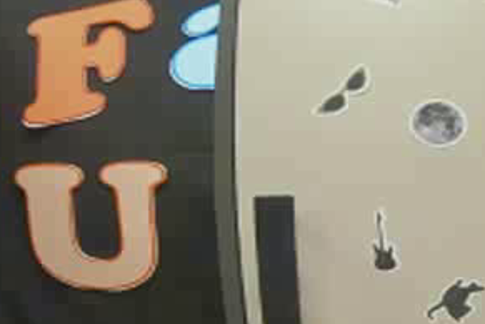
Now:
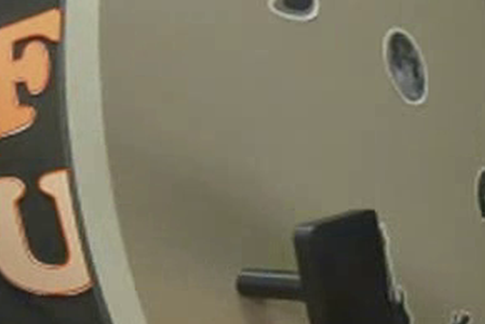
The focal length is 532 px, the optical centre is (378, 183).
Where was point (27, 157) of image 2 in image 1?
[90, 145]
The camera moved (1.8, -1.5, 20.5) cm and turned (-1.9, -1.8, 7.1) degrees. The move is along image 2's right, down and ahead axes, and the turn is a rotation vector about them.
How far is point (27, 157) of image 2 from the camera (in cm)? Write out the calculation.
Match in image 1: (90, 145)
Lens distortion: too large to triangulate
Depth by eye ≈ 59.2 cm
